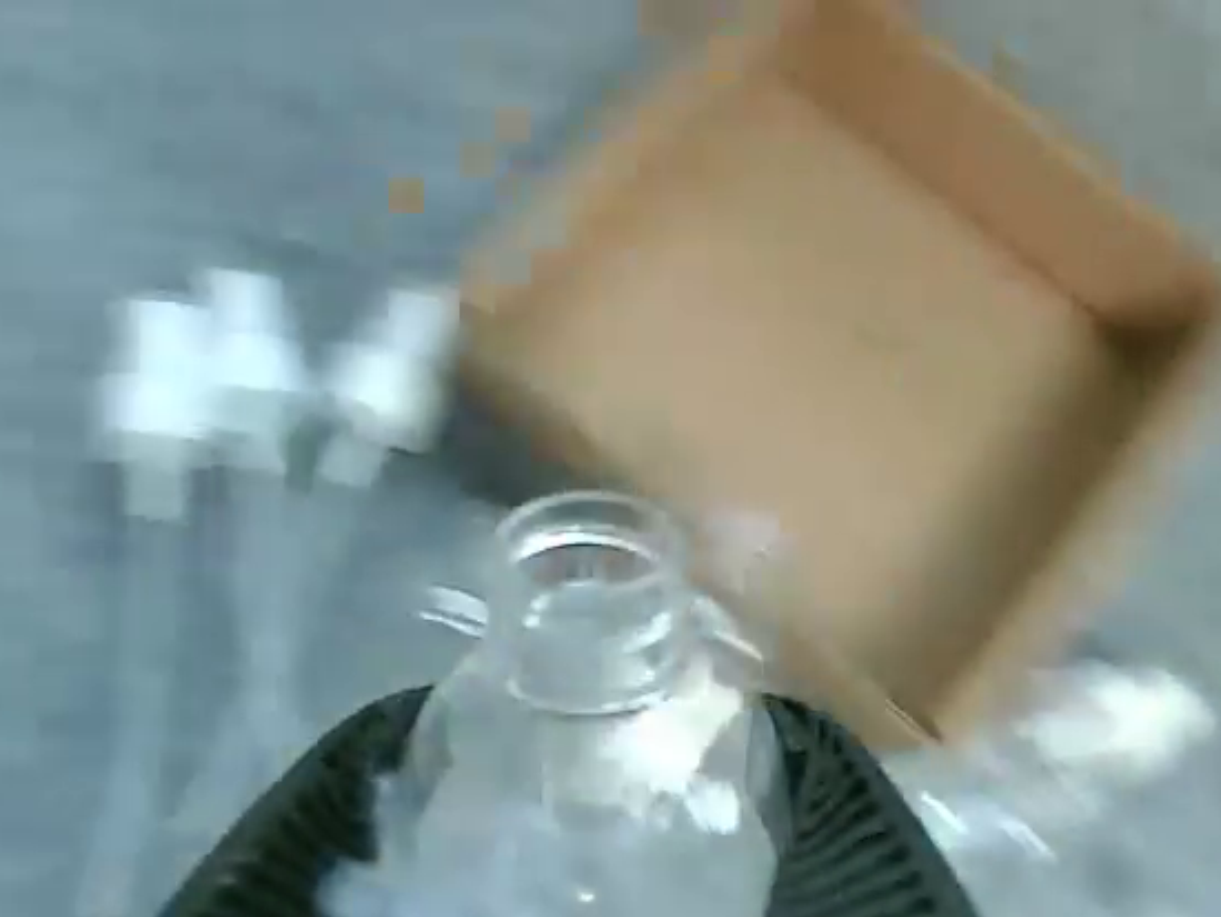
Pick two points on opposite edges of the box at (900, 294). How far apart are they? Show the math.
Actual span ≈ 13.8 cm
Opposite edges: (703, 520), (1045, 129)
Span in the image = √((1045 - 703)² + (520 - 129)²) = 519 px
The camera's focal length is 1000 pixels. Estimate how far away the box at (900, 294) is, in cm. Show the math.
Distance = focal length × actual span / span in the image = 1000 × 13.8 / 519 = 26.6 cm
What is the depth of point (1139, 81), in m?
0.327
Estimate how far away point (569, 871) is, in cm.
10.0
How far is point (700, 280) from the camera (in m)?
0.283
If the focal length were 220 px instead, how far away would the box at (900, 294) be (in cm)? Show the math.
Distance = focal length × actual span / span in the image = 220 × 13.8 / 519 = 5.8 cm
